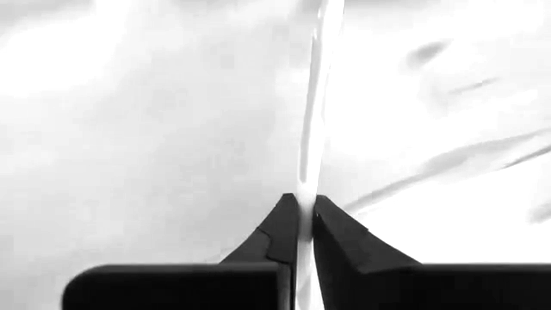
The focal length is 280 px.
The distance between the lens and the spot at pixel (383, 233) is 167mm.
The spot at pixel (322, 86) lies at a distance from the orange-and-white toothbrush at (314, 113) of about 15mm.
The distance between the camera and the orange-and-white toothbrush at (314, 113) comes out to 154mm.
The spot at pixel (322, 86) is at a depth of 153mm.
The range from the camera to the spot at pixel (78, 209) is 141mm.
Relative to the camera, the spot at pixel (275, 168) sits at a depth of 154mm.
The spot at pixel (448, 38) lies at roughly 161mm from the camera.
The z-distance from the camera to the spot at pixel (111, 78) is 137mm.
